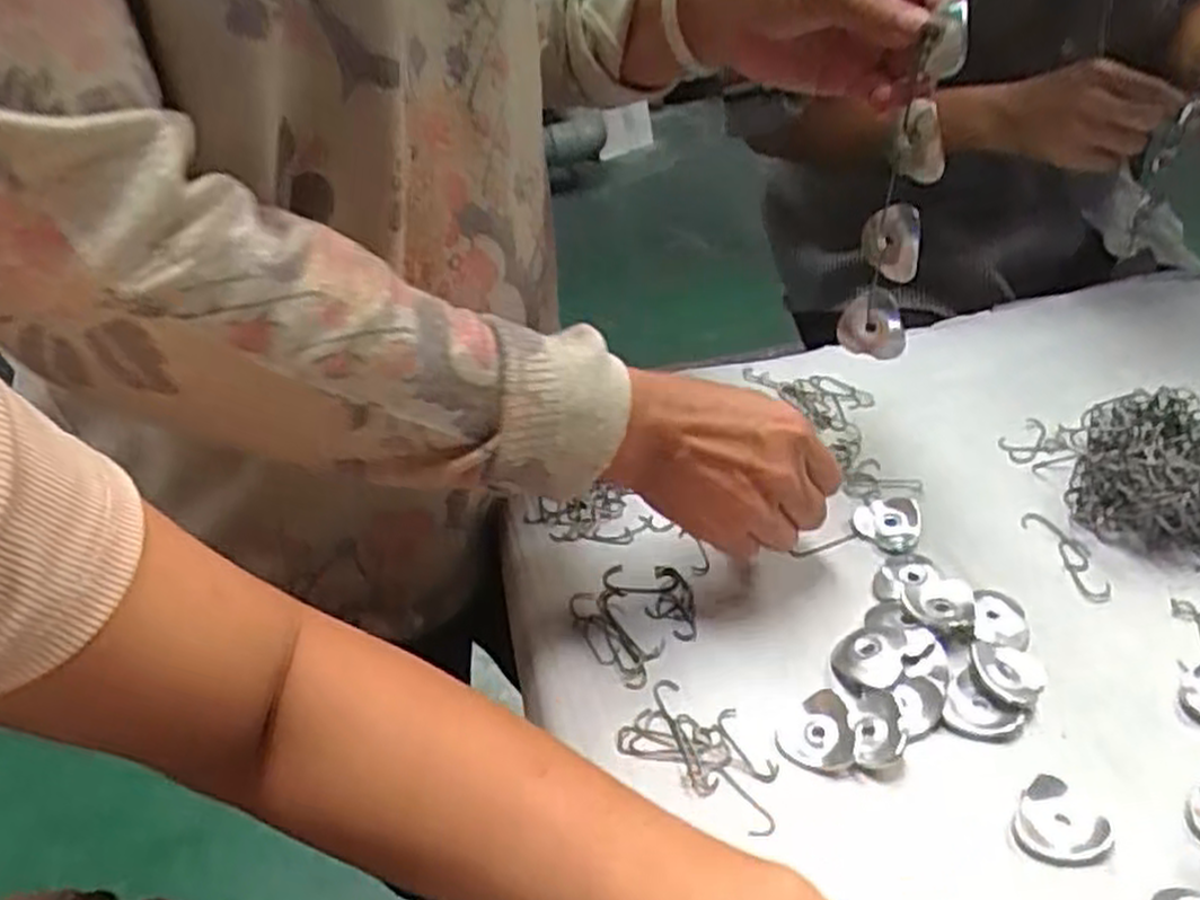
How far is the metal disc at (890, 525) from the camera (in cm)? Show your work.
Edge pixels: (851, 522), (921, 522)
Physical size ≈ 3.9 cm
Size in the image = 921 - 851 = 70 px
Focal length ≈ 900 px
Depth = focal length * physical size / size in the image = 900 * 3.9 / 70 = 50.1 cm
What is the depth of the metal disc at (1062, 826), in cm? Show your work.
Edge pixels: (1022, 790), (1106, 858)
Physical size ≈ 4.3 cm
Size in the image = sqrt((1106 - 1022)^2 + (858 - 790)^2) = 108 px
Depth = focal length * physical size / size in the image = 900 * 4.3 / 108 = 35.8 cm
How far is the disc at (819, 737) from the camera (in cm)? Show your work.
Edge pixels: (827, 688), (827, 775)
Physical size ≈ 3.9 cm
Size in the image = 775 - 688 = 87 px
Depth = focal length * physical size / size in the image = 900 * 3.9 / 87 = 40.3 cm
